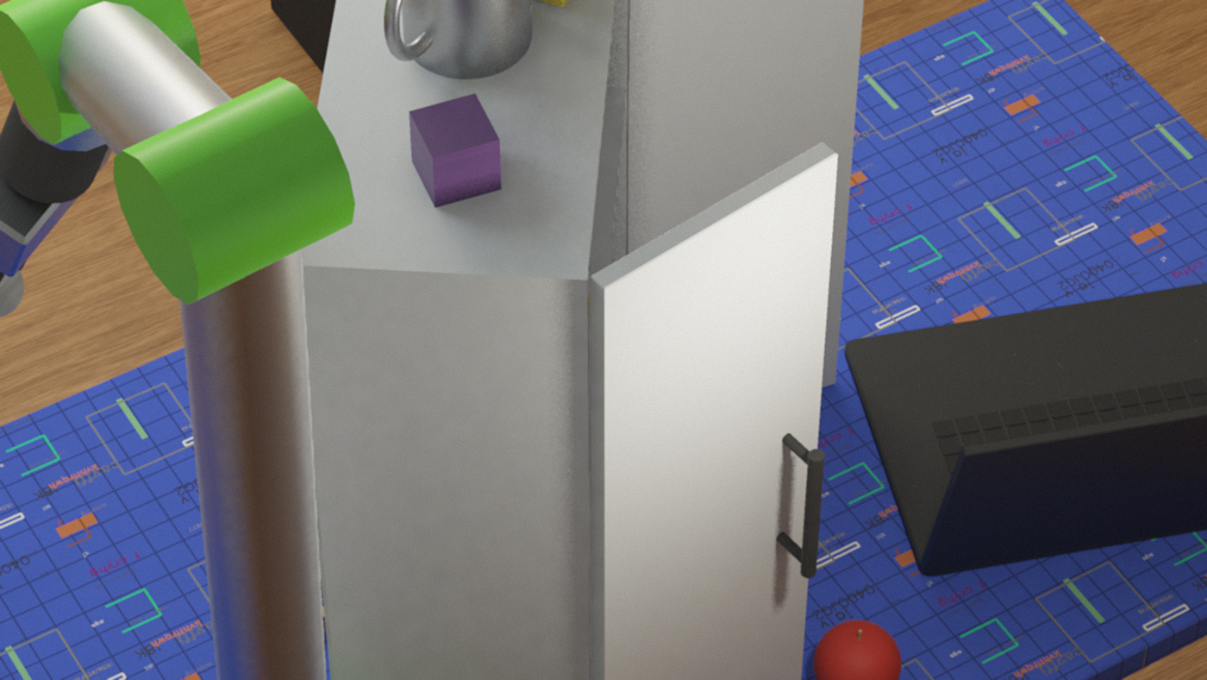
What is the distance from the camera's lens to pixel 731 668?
2498mm

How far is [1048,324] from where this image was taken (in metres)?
2.877

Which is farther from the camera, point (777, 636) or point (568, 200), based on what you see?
point (777, 636)

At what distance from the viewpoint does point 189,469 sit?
9.152 feet

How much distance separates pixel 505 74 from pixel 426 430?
0.751 ft

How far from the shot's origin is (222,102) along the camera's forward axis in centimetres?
193.7

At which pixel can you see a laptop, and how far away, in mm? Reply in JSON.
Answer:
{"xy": [1035, 393], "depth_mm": 2827}

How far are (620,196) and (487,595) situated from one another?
1.231 ft

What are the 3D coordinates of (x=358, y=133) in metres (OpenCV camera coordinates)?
(-0.152, -0.128, 2.187)

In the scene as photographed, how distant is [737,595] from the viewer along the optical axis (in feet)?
7.999

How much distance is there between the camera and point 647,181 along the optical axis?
258.1 cm

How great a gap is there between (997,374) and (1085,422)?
0.084 meters

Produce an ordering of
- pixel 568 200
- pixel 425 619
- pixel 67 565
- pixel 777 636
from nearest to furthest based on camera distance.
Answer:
pixel 568 200, pixel 425 619, pixel 777 636, pixel 67 565

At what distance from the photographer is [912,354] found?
2855 millimetres

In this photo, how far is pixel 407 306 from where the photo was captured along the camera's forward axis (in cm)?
213.2

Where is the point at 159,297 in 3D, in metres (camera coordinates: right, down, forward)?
(-0.492, -0.047, 3.914)

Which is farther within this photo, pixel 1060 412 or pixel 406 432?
pixel 1060 412

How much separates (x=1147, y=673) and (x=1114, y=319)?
78.6 cm
